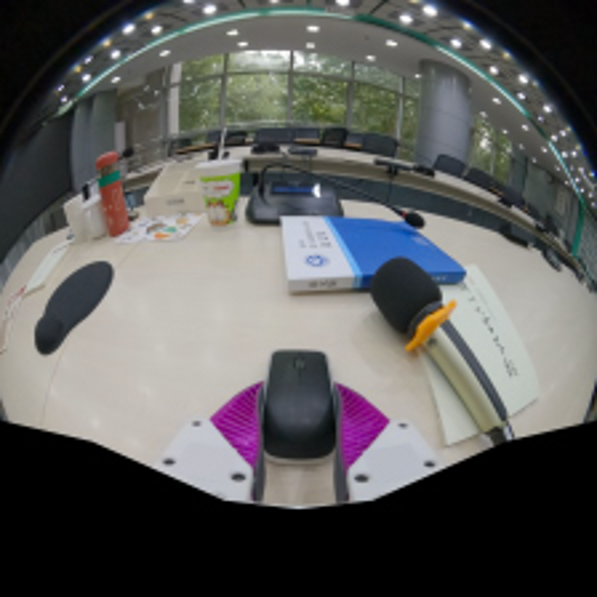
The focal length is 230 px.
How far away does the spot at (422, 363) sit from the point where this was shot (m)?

0.225

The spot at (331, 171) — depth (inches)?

56.3

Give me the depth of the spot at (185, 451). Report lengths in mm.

70

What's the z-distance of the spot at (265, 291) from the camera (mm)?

304

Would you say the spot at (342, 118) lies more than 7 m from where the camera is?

no

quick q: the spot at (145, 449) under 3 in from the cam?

no

